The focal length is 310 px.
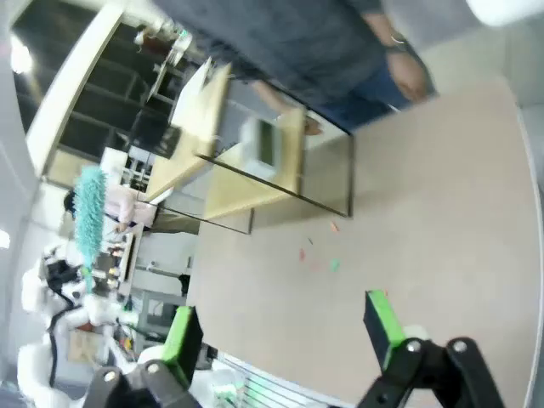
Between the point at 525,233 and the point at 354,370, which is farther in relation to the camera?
the point at 354,370

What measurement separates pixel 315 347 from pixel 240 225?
1.662ft

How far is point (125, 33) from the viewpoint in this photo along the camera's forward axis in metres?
5.37

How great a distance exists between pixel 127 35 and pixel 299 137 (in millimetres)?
6855

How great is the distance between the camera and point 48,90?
436.1 cm

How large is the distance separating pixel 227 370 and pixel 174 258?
3335 millimetres

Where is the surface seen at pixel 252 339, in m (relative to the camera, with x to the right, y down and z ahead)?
(-0.056, 0.359, 0.796)

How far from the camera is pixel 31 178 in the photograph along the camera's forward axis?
4099mm

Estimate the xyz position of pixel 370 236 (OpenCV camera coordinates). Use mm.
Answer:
(196, 53, 592)

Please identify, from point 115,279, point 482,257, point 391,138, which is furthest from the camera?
point 115,279

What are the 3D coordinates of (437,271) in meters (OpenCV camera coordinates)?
(0.277, 0.103, 0.456)

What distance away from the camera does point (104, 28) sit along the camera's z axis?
5020 mm

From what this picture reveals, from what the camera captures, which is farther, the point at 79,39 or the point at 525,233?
the point at 79,39

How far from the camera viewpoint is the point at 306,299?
685 millimetres

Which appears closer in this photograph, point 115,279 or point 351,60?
point 351,60

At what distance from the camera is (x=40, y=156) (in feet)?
14.17

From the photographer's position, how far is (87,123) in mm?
5005

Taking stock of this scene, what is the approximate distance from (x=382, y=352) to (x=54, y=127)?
20.244ft

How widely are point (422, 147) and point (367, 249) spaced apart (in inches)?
9.07

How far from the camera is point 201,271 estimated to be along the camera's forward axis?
115.7 cm

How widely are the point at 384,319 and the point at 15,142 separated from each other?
4.37 metres

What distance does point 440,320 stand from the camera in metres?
0.42

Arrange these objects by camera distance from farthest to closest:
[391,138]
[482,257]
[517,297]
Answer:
[391,138], [482,257], [517,297]
